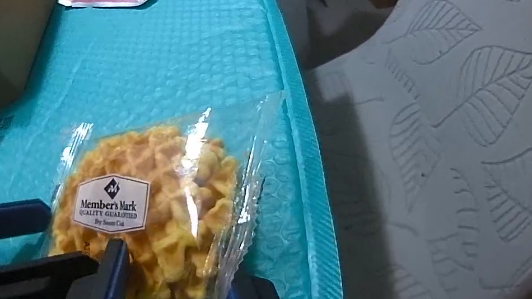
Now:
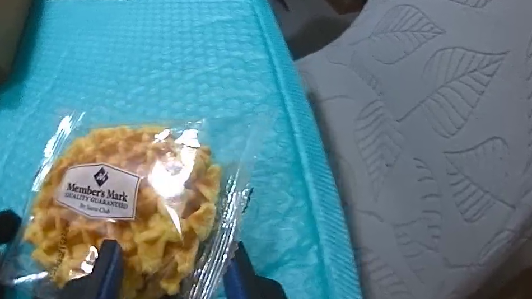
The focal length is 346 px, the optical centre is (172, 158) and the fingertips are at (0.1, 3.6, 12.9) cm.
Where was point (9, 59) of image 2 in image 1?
[25, 74]
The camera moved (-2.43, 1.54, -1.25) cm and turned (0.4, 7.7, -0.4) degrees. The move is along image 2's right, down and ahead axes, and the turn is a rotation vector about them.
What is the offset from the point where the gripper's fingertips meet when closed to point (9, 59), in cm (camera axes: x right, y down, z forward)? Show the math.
Same point in image 1: (25, 74)
Lens distortion: too large to triangulate
Depth ≈ 28.7 cm
Right of the camera ≈ -15.1 cm
Down from the camera ≈ -9.3 cm
From the fingertips = (right, down, depth) − fingertips = (-15.1, -9.3, 28.7) − (0.1, 3.6, 12.9) = (-15.2, -12.9, 15.8) cm
Between the fingers? no
